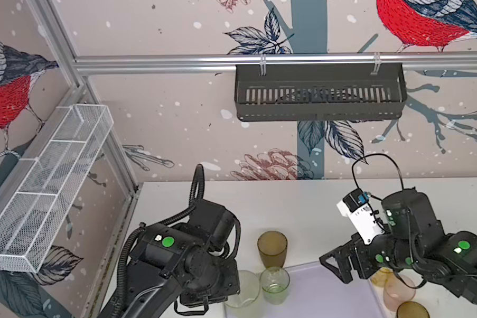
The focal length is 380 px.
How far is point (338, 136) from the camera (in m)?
1.15
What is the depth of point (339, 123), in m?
1.12
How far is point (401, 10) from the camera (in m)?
0.88
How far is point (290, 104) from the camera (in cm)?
105.8
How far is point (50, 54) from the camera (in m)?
0.89
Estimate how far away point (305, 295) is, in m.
0.97
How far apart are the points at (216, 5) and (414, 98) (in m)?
0.55
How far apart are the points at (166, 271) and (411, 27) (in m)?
0.81
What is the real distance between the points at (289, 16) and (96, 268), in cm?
84.5
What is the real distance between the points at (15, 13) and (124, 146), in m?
0.43
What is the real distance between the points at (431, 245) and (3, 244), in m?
0.74
